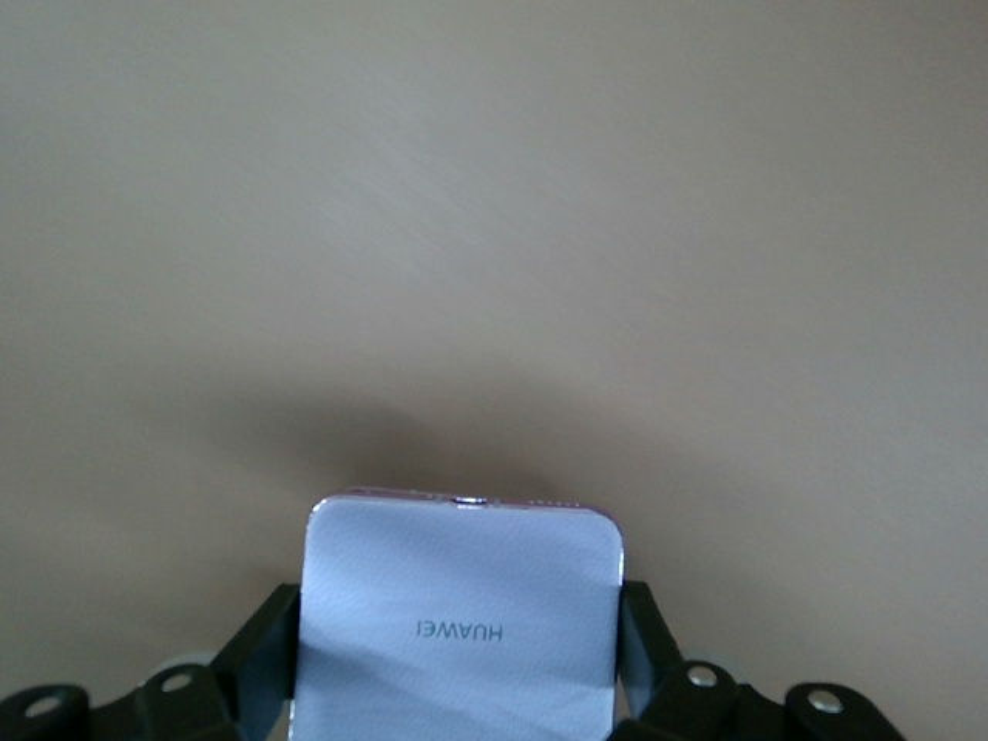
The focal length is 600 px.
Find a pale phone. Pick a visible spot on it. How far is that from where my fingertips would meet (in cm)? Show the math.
Where the fingertips would meet: at (461, 603), depth ≈ 16.4 cm
Pale phone: at (457, 618), depth ≈ 13.3 cm
Ahead = object depth - fingertip depth = 13.3 - 16.4 = -3.1 cm
Right of the fingertips ≈ 0.1 cm
Down from the fingertips ≈ -0.8 cm
Total distance = sqrt(ahead^2 + right^2 + down^2) = sqrt((-3.1)^2 + 0.1^2 + (-0.8)^2) = 3.2 cm
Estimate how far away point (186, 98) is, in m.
0.188
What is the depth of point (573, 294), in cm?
20.1
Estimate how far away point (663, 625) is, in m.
0.129
